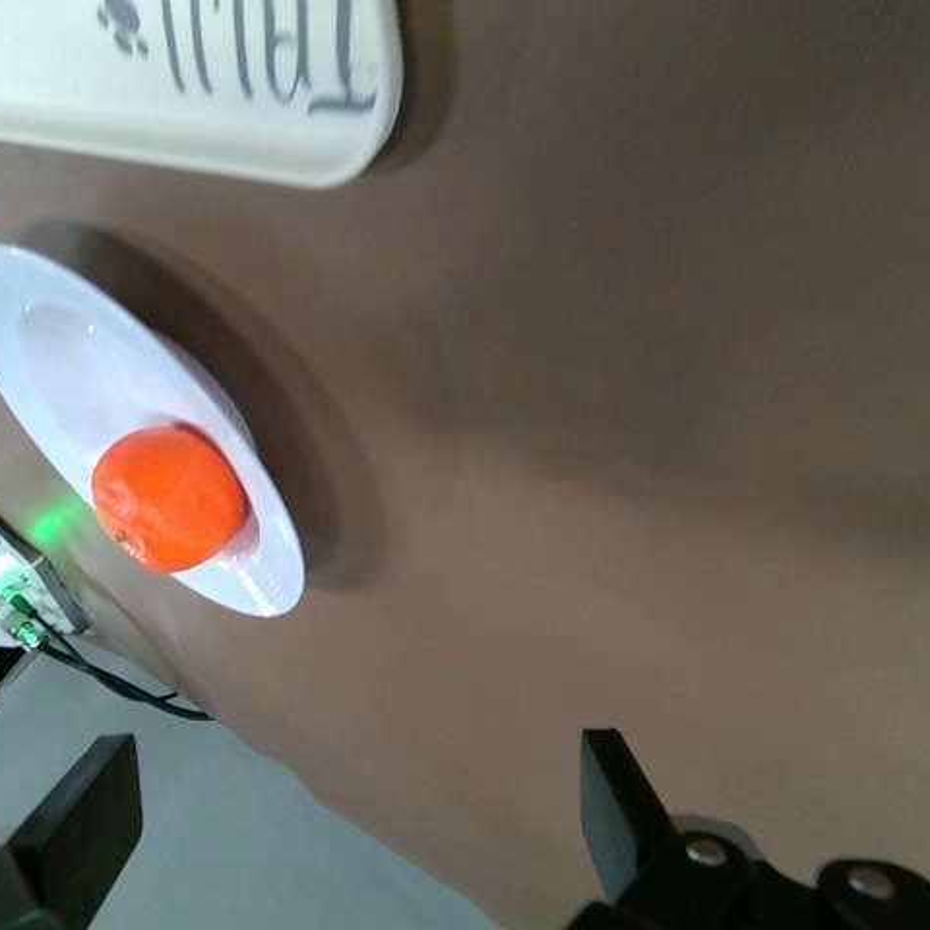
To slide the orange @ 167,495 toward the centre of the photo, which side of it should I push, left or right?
Left
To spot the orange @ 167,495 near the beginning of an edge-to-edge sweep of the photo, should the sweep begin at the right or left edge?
Left
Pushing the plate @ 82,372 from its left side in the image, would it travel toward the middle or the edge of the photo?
The middle
